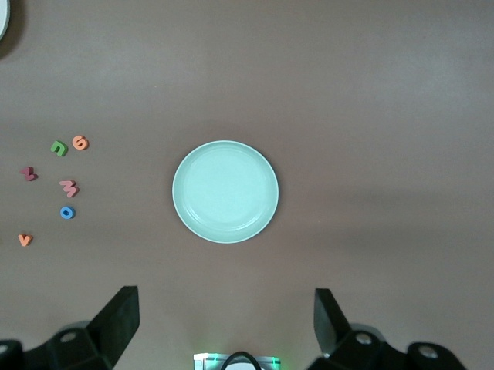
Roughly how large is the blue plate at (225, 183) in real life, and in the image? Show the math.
True size ≈ 19.8 cm
Edge pixels: (172, 197), (277, 186)
Size in pixels = √((277 − 172)² + (197 − 186)²) = 106 px
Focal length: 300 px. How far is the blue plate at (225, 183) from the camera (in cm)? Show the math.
Distance = focal length × true size ÷ size in pixels = 300 × 19.8 ÷ 106 = 56.0 cm
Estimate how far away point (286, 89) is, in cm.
53.9
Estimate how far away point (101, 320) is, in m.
0.117
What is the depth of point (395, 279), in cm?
61.9
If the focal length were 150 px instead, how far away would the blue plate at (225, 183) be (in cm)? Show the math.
Distance = focal length × true size ÷ size in pixels = 150 × 19.8 ÷ 106 = 28.0 cm
